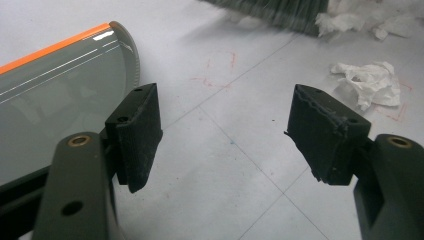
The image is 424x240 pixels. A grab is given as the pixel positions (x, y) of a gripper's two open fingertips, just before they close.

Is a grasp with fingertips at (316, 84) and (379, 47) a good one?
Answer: No

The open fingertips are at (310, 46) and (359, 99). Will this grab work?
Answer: No

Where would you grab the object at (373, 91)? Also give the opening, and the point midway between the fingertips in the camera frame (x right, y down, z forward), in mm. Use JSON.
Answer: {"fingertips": [[330, 82], [400, 75]], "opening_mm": 67, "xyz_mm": [136, -36, 190]}

